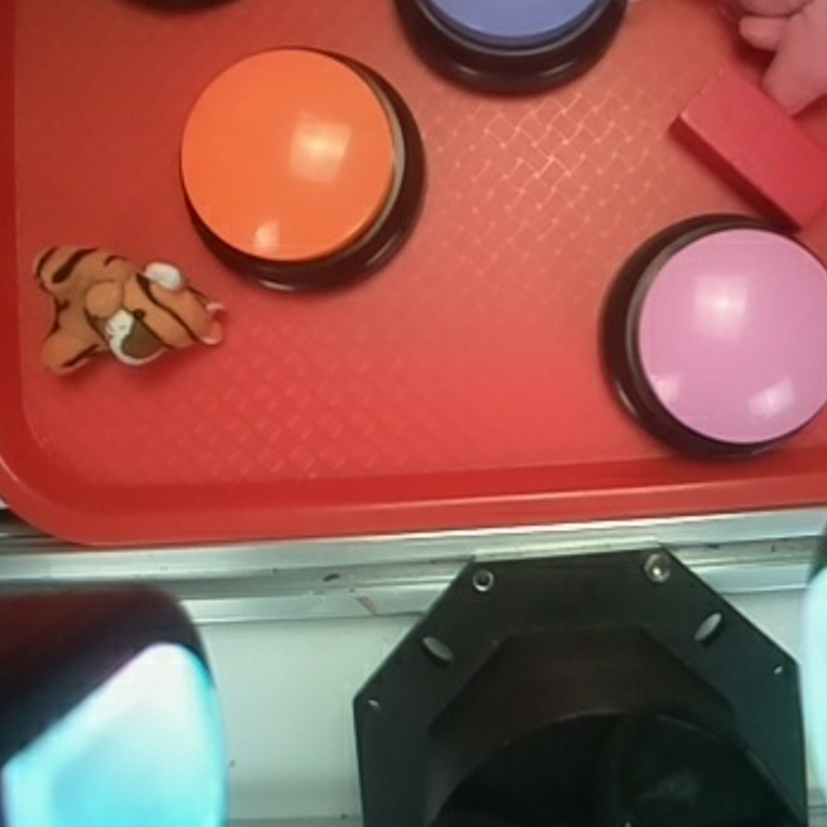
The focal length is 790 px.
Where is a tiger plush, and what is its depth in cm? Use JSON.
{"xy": [118, 309], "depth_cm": 25.3}
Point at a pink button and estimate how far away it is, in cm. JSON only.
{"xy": [739, 333], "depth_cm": 25.3}
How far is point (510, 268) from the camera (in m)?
0.283
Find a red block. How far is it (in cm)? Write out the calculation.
Pixel: (758, 149)
Edge pixels: (699, 92), (819, 212)
Apparent size = √((819 - 699)² + (212 - 92)²) = 170 px
Real size ≈ 5.9 cm
Distance from the camera = focal length × real size / apparent size = 790 × 5.9 / 170 = 27.4 cm
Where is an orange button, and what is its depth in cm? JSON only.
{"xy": [292, 154], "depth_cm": 25.1}
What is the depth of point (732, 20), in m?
0.289
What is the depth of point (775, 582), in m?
0.273
